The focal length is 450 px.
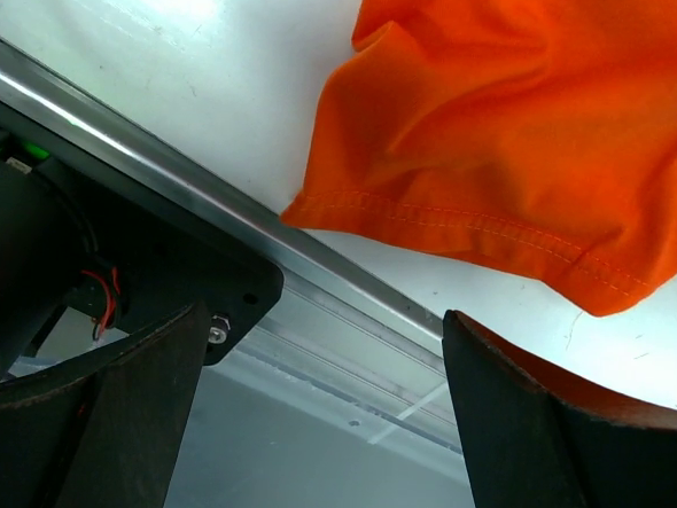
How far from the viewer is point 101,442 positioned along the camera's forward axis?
0.278 ft

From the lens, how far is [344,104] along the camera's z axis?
0.434 feet

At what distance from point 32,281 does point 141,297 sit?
5.8 cm

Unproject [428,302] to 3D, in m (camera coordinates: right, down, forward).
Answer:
(0.040, 0.021, 0.197)

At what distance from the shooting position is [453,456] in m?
0.27

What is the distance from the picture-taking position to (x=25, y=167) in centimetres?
14.5

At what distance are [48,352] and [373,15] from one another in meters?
0.22

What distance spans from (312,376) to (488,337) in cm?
13.5

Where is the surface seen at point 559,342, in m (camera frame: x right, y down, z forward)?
(0.104, 0.042, 0.209)

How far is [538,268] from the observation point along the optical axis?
6.86 inches

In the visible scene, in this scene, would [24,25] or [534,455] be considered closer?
[534,455]

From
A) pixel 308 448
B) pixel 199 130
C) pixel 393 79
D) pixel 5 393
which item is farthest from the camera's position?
pixel 308 448

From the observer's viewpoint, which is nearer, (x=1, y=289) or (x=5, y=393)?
(x=5, y=393)

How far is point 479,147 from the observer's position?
0.14 meters

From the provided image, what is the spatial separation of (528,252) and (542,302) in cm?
3.5

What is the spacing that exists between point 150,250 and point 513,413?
0.466ft

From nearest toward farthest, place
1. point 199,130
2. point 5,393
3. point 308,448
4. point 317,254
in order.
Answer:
point 5,393 < point 199,130 < point 317,254 < point 308,448

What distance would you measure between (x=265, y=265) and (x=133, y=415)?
93mm

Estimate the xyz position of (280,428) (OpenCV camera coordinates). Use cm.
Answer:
(-3.3, 10.1, 25.7)

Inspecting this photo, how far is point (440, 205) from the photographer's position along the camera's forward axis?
6.32 inches

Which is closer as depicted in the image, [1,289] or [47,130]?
[1,289]

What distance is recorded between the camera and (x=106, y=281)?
0.18m

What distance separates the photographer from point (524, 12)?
122mm
